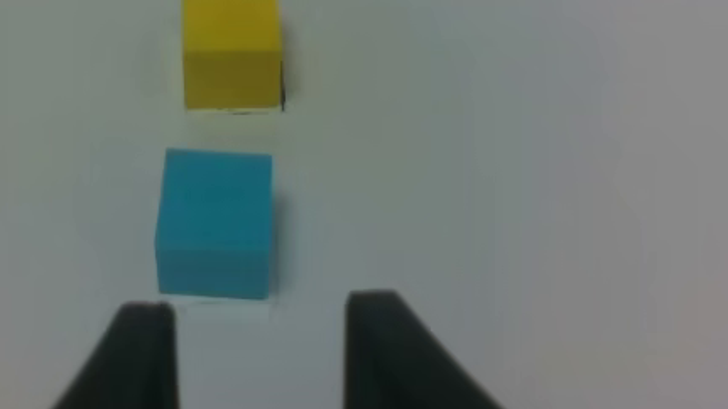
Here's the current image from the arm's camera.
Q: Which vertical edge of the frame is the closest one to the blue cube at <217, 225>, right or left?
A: left
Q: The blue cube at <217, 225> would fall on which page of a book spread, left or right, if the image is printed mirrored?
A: right
